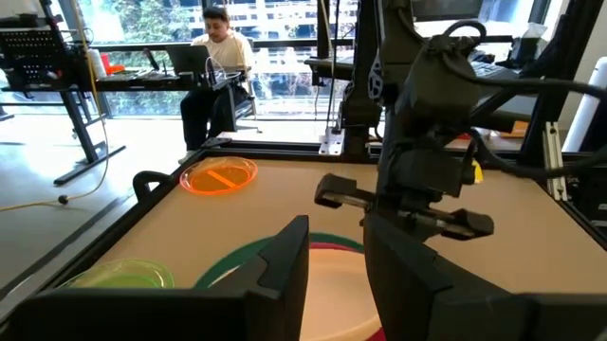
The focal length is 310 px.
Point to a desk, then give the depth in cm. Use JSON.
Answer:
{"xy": [187, 82], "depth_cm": 188.1}

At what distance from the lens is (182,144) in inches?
113.60

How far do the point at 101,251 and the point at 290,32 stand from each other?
2.914 meters

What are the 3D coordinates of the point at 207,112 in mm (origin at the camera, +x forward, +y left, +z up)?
(2180, 705, 437)

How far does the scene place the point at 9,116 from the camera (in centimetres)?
337.2

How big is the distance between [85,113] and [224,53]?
138.7 cm

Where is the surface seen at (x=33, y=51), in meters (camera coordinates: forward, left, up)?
(1.830, 1.641, 0.735)

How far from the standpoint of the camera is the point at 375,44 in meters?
0.558

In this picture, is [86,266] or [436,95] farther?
[86,266]

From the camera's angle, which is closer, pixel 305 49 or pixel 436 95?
pixel 436 95

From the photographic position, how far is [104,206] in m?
2.047

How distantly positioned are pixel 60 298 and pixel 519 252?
1.698 feet

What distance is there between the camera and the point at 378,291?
0.088 meters

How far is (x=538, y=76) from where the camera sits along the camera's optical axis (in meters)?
0.553

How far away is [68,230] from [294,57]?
2342 millimetres

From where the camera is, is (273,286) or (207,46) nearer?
(273,286)

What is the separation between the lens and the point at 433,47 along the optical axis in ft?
0.917

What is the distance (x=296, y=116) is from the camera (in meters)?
3.318
